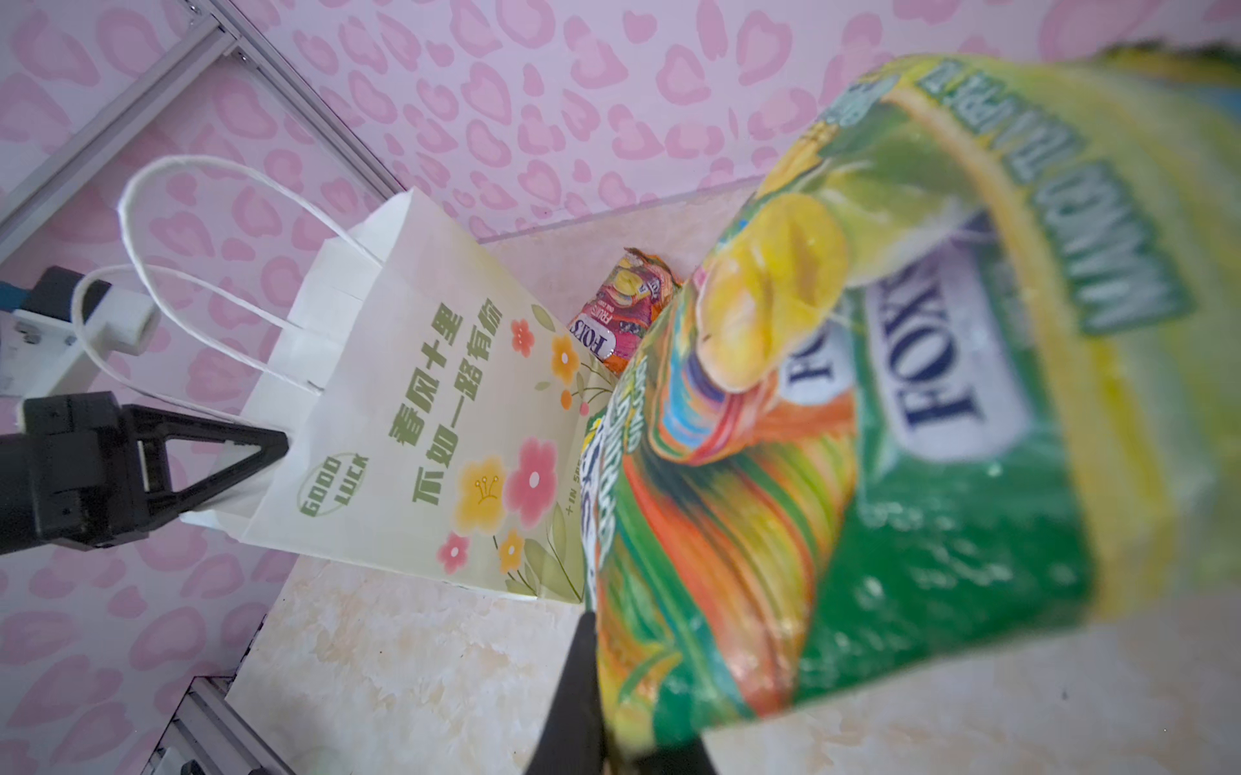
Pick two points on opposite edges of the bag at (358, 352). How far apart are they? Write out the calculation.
True size ≈ 20.6 cm
Edge pixels: (325, 557), (383, 205)
Size in the image = √((383 - 325)² + (557 - 205)²) = 357 px
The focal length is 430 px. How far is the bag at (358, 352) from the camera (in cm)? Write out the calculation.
Distance = focal length × true size / size in the image = 430 × 20.6 / 357 = 24.8 cm
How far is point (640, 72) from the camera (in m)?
0.508
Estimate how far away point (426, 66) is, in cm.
58.0
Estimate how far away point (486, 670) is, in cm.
40.4
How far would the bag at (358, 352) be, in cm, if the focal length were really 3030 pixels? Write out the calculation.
Distance = focal length × true size / size in the image = 3030 × 20.6 / 357 = 174.8 cm
